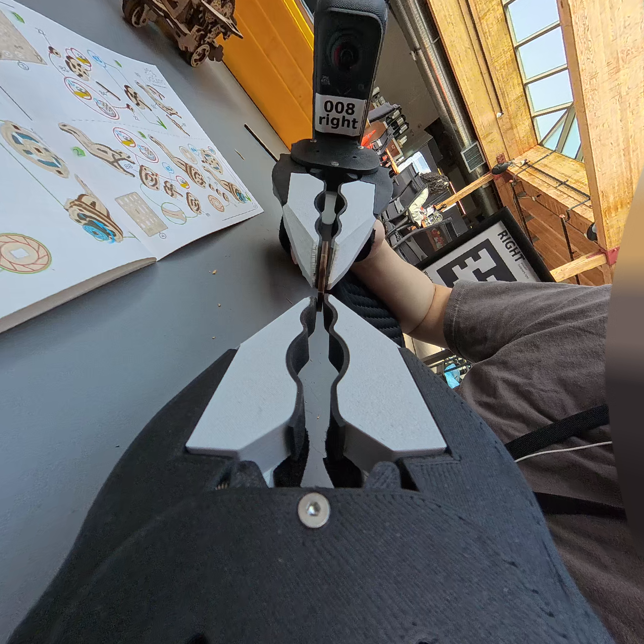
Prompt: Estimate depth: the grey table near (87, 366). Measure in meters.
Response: Approximately 0.106 m.

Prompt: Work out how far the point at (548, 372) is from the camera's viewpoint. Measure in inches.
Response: Somewhere near 11.3 in.

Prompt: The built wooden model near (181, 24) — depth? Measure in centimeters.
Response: Maybe 23.9 cm.

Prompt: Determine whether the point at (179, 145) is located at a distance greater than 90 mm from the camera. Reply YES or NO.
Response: YES.

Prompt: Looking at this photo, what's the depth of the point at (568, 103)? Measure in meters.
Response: It's roughly 4.684 m from the lens.

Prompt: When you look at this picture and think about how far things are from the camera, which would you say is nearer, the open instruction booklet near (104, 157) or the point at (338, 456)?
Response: That would be the open instruction booklet near (104, 157).

